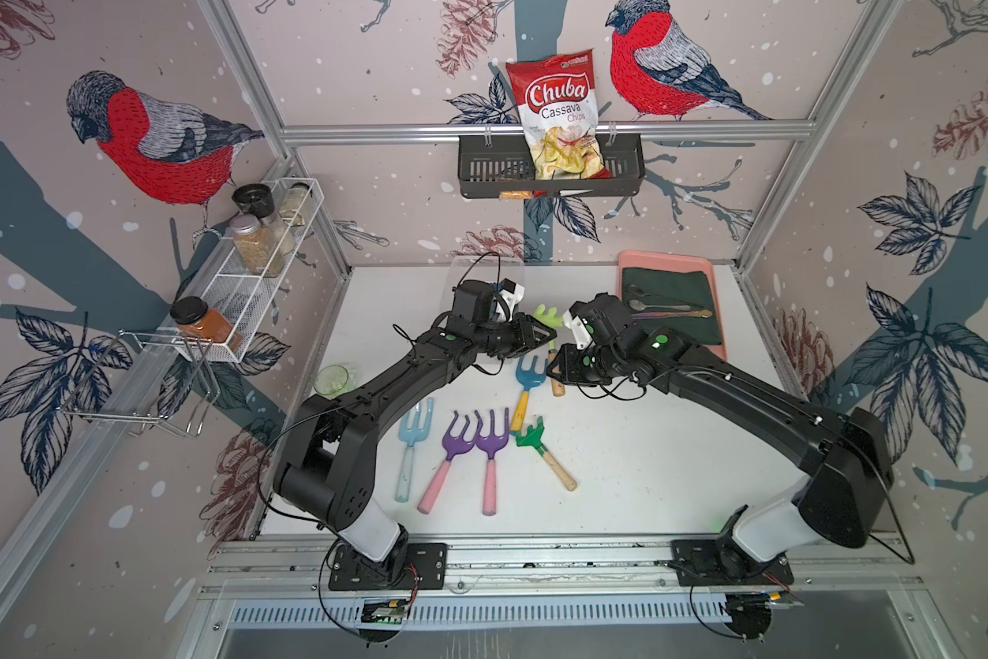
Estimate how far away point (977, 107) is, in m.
0.622
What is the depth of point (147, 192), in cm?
65.7
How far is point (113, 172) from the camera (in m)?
0.598
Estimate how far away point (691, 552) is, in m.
0.751
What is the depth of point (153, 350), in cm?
61.8
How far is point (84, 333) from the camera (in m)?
0.554
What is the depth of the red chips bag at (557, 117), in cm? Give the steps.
Opposite edges: (549, 56), (565, 178)
Physical size ≈ 23.8 cm
Size in the image = √((565 − 549)² + (178 − 56)²) = 123 px
Focal length ≈ 420 px
Depth = focal length × physical size / size in the image = 420 × 23.8 / 123 = 81.3 cm
